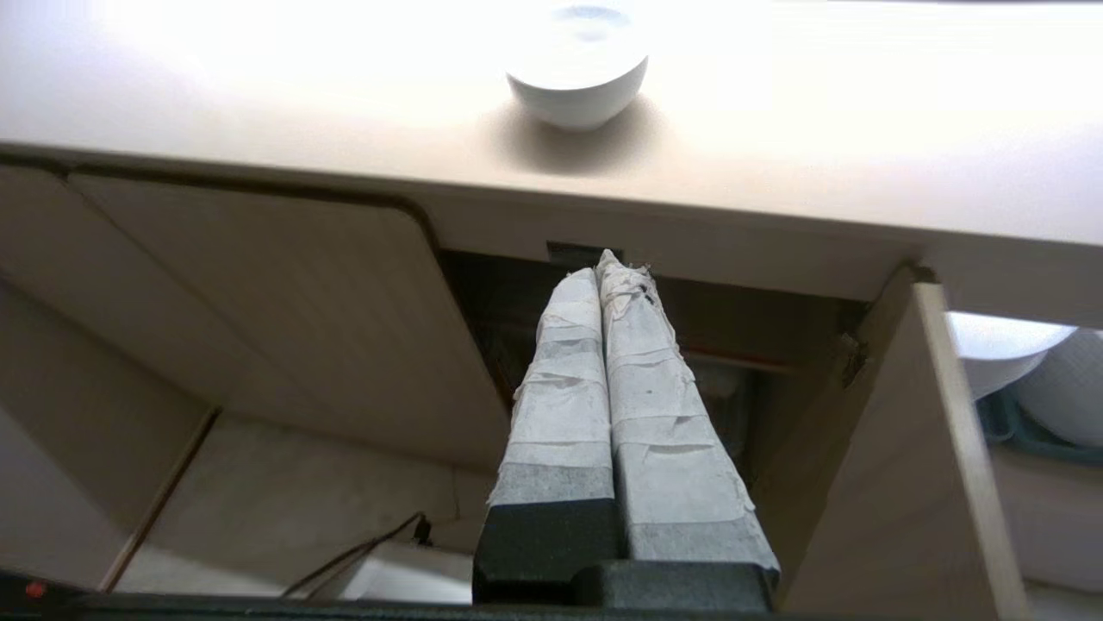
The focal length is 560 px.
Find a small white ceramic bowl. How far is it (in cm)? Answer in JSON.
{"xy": [576, 70], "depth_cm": 44.0}
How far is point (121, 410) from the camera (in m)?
1.14
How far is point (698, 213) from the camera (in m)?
0.40
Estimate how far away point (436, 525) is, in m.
1.26
